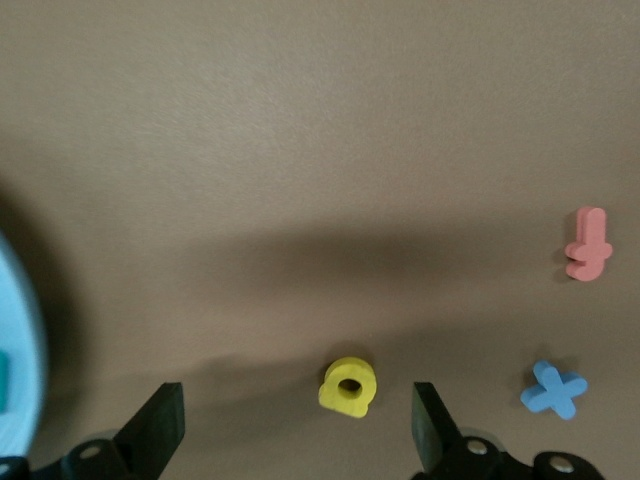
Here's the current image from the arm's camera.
The point at (375, 64): more than 80 mm from the lens or not? Yes or no?
=> yes
How far apart, point to point, are the point at (542, 187) and the point at (39, 239)?
=> approximately 227 mm
Could you estimate how far the point at (542, 187) is from the camera?
=> approximately 176 mm
Please report the distance between the lens and the point at (521, 248).
=> approximately 180 mm
